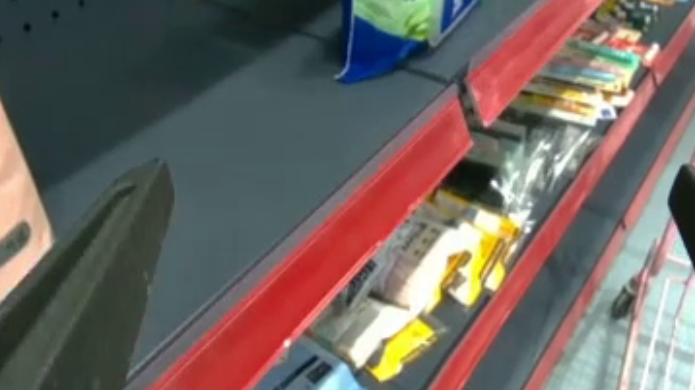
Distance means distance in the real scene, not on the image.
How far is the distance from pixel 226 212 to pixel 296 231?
4.2 centimetres

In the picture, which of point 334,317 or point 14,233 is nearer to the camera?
point 14,233

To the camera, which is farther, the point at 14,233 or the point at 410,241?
the point at 410,241

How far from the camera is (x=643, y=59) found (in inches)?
47.48

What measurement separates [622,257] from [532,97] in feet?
1.982

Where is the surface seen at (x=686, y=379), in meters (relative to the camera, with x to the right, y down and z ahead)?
(0.707, 0.385, 1.283)

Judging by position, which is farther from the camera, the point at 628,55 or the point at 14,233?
the point at 628,55

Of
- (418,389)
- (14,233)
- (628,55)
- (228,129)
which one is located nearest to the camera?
(14,233)

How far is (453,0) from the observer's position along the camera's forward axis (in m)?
0.459

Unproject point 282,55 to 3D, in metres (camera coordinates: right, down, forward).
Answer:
(-0.049, -0.106, 0.490)

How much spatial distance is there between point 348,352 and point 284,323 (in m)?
0.415

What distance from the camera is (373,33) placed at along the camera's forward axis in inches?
17.44

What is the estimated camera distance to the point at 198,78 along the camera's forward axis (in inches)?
18.47

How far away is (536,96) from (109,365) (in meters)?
1.091

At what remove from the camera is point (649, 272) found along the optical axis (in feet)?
3.971

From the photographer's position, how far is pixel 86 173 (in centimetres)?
39.1

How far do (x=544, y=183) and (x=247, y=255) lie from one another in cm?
72.4

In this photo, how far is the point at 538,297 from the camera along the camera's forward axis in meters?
1.253

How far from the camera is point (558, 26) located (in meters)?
0.556

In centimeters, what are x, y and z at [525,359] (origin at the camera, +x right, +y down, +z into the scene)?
(32.9, 30.8, 116.1)

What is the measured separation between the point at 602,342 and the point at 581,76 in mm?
584

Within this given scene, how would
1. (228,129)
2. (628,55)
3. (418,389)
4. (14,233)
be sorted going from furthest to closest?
(628,55)
(418,389)
(228,129)
(14,233)

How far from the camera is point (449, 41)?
1.613 feet
